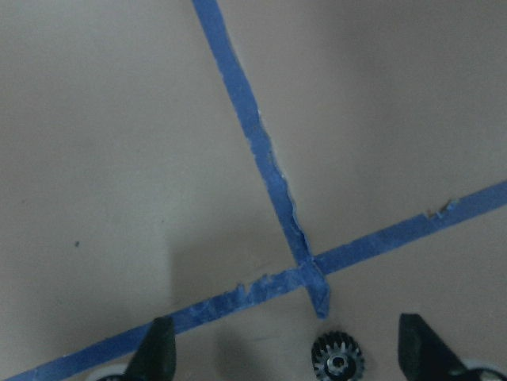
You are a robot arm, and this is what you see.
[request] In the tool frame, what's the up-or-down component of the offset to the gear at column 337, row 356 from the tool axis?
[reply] 1.4cm down
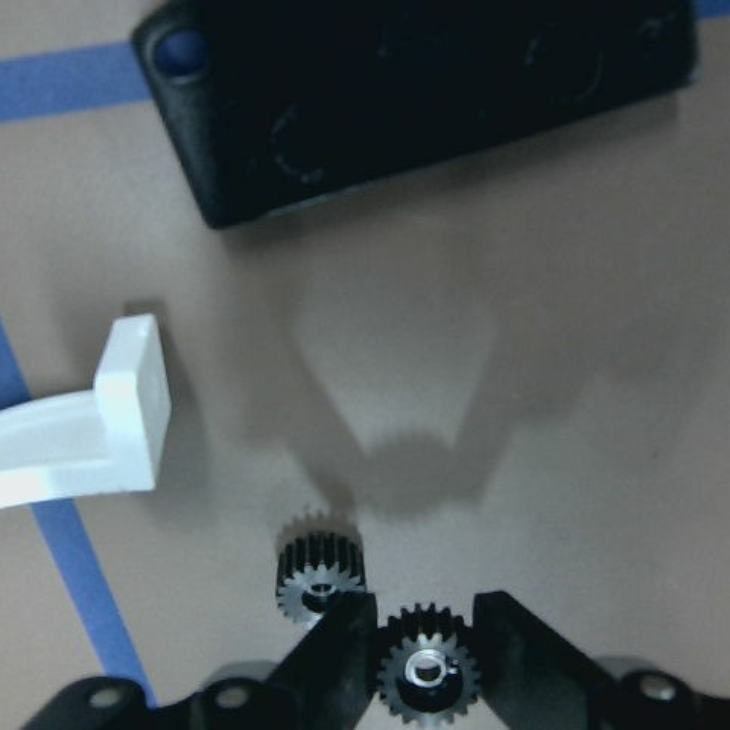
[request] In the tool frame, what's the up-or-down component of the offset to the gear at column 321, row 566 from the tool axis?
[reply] 1.2cm up
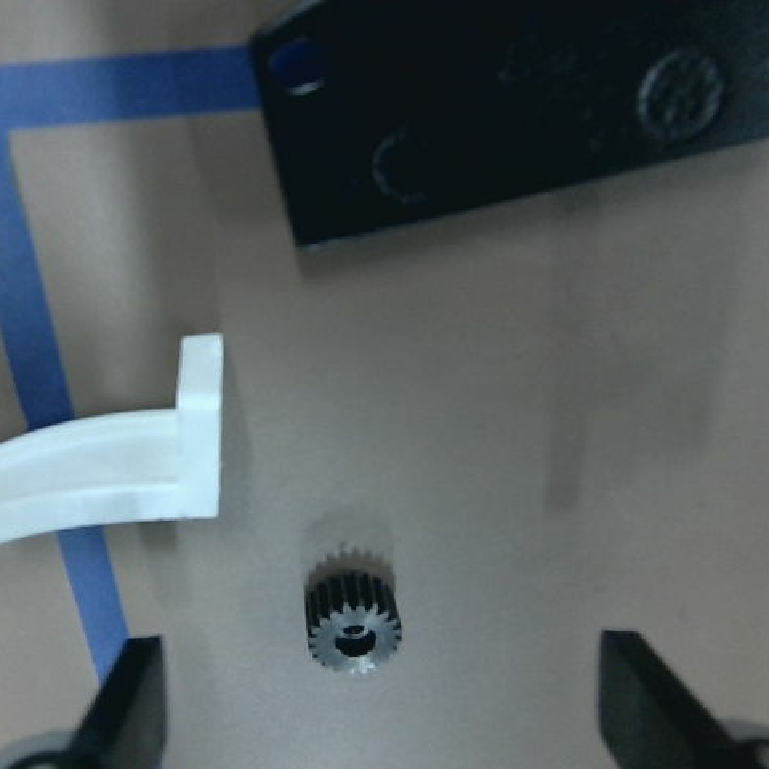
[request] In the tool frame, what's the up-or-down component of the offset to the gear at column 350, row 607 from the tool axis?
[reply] 0.9cm up
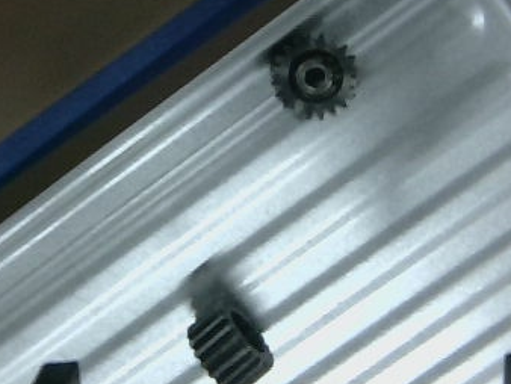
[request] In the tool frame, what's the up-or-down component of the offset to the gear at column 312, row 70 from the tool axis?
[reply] 6.9cm up
